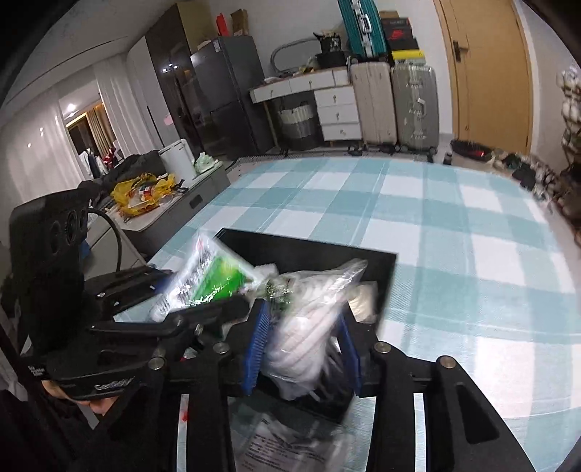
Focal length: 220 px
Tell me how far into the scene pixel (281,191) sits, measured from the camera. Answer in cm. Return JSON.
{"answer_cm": 42.9}
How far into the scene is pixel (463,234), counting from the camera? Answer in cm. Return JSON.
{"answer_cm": 24.0}
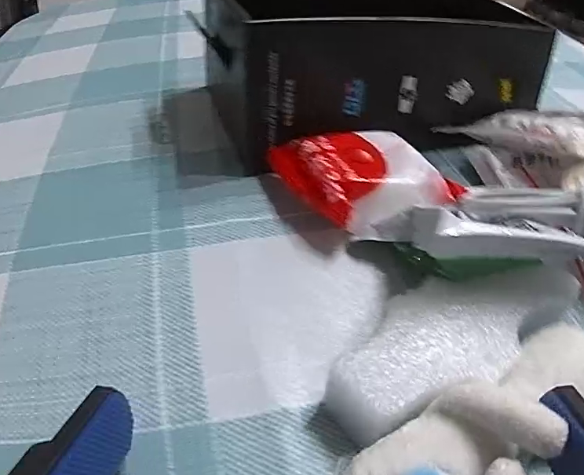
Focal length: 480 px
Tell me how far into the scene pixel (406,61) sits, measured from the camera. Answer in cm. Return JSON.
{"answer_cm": 20.3}
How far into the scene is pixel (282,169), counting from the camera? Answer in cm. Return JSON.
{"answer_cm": 19.9}
